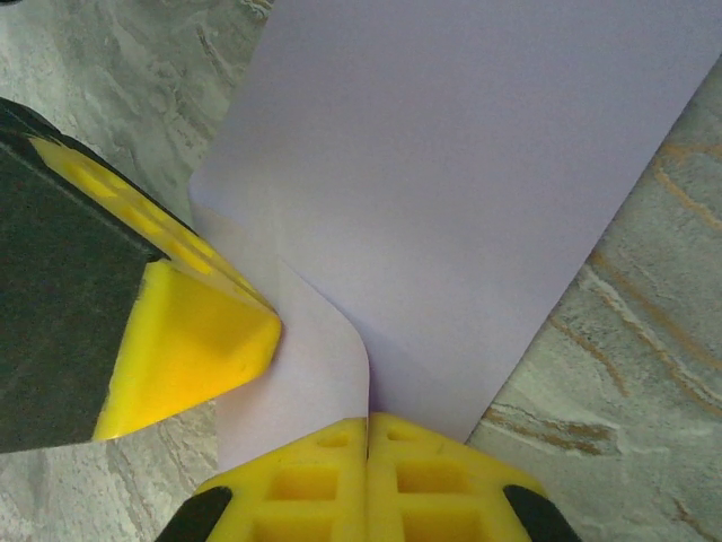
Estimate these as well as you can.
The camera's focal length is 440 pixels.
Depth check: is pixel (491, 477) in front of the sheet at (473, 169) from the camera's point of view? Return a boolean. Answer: True
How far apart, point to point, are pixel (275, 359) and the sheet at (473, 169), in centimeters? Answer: 6.4cm
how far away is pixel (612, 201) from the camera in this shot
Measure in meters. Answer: 0.078m
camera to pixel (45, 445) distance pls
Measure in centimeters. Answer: 7.5cm
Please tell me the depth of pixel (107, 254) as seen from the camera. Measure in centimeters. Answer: 7.2cm
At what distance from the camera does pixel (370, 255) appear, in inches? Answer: 3.9in
